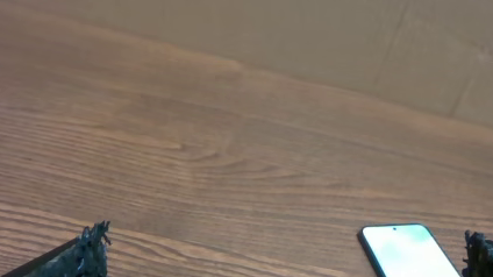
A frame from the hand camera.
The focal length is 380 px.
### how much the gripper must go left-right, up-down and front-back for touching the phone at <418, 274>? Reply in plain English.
0.108 m to the right, 0.183 m down and 0.158 m forward, relative to the hand.

